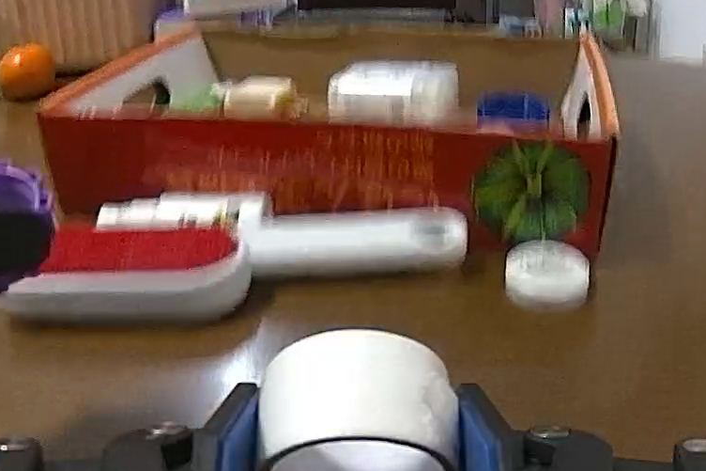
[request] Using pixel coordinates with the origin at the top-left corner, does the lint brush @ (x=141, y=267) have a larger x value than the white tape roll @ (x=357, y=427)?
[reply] no
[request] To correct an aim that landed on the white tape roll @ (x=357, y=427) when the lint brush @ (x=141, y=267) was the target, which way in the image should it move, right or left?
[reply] left
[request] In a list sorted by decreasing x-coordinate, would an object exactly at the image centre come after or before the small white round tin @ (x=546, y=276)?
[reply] after
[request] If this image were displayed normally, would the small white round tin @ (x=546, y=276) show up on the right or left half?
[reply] right
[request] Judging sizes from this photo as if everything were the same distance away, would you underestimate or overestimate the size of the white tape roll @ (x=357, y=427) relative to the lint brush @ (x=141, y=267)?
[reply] overestimate
